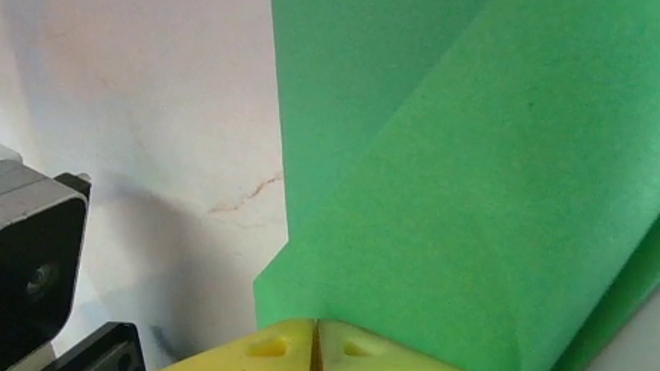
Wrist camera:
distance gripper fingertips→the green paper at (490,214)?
Distance is 4.0cm.
